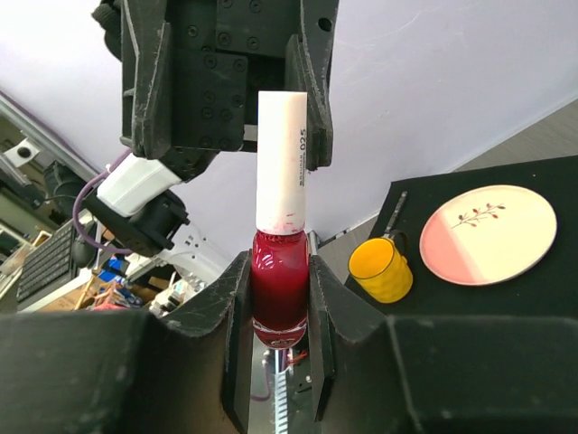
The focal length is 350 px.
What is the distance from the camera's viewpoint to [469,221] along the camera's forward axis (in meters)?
0.623

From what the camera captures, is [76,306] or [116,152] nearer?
[116,152]

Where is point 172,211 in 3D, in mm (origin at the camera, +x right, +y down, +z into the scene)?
(-174, -8, 522)

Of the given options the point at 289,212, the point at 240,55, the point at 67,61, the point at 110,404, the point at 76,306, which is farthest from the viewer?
the point at 76,306

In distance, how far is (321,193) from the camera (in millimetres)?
867

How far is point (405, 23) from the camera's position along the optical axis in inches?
25.71

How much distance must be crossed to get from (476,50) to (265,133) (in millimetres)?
747

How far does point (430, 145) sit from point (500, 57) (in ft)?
0.693

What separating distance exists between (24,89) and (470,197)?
0.898m

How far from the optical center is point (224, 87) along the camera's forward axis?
18.3 centimetres

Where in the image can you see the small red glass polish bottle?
(280, 289)

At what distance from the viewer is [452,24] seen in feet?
2.158

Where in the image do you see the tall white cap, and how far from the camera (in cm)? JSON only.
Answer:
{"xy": [283, 163], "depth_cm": 11.1}

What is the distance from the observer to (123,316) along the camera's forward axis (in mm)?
35

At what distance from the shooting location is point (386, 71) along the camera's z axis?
704 mm

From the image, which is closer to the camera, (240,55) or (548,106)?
(240,55)

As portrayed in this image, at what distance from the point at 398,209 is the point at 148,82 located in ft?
2.278

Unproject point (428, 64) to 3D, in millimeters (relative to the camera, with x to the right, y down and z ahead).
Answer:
(275, -302, 697)

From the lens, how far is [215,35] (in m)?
0.179
